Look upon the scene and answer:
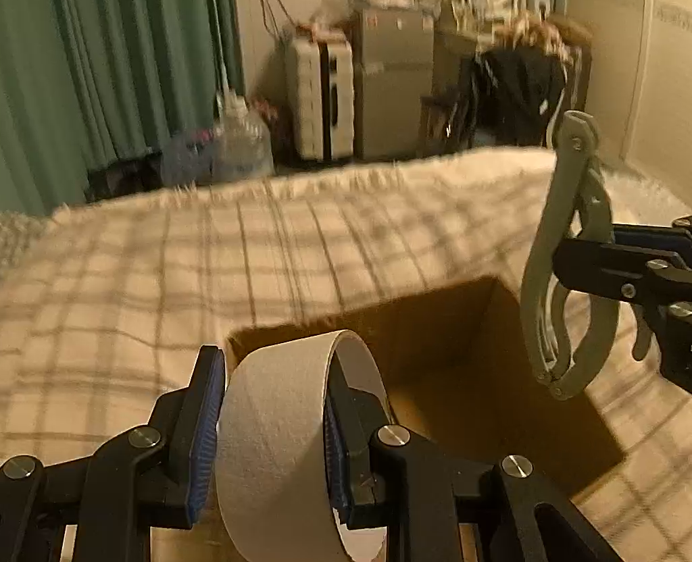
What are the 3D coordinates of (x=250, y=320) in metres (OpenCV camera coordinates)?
(-0.090, 0.038, 0.386)

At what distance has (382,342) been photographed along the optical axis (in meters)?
0.317

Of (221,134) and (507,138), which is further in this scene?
(221,134)

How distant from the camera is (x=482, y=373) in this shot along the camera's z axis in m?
0.355

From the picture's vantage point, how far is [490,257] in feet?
1.415

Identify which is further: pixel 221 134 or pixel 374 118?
pixel 374 118

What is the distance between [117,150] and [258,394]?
2423 millimetres

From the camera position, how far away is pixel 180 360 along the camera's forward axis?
0.334m

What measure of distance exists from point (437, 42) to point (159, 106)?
1.578m

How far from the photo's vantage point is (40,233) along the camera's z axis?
0.472 metres

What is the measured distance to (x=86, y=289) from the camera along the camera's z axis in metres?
0.354

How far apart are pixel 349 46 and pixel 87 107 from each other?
1.398 m

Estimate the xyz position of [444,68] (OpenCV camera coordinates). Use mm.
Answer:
(575, -1114, 1989)

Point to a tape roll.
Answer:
(281,452)

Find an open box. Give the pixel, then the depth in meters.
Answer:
[497, 372], 0.332 meters

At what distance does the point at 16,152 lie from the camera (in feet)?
3.463

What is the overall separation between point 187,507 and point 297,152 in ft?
6.743

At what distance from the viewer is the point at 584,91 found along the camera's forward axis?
219.8cm

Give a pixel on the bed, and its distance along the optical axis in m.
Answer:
(159, 263), 0.412 m

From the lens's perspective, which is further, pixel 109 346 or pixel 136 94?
pixel 136 94
